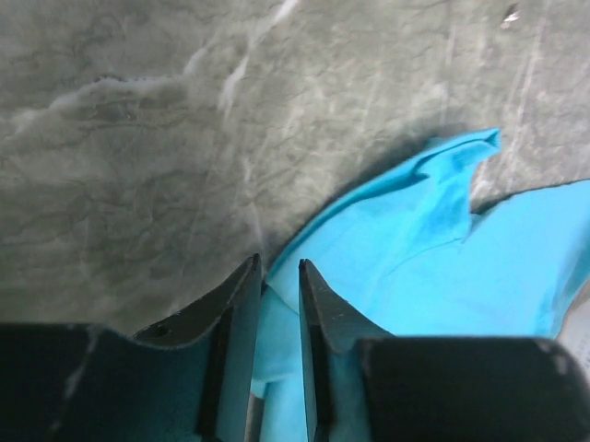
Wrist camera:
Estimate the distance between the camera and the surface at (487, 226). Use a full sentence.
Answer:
The distance from the camera to the surface at (487, 226) is 28.3 cm.
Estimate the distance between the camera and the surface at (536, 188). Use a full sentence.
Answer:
The distance from the camera to the surface at (536, 188) is 32.6 cm.
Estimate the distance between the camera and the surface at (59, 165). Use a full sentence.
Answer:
The distance from the camera to the surface at (59, 165) is 11.0 cm.
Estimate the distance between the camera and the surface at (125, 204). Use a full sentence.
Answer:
The distance from the camera to the surface at (125, 204) is 12.6 cm.
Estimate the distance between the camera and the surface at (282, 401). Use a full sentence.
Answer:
The distance from the camera to the surface at (282, 401) is 18.2 cm.
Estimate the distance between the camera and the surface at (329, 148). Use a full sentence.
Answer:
The distance from the camera to the surface at (329, 148) is 17.0 cm.
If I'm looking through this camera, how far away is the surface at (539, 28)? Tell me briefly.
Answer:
The surface at (539, 28) is at a depth of 24.1 cm.
